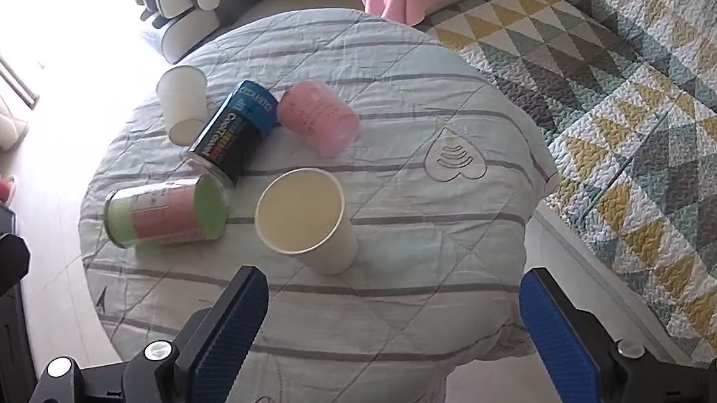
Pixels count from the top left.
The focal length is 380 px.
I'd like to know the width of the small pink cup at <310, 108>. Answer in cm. 5.8
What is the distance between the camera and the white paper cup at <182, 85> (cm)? 42.4
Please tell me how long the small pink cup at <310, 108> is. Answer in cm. 8.7
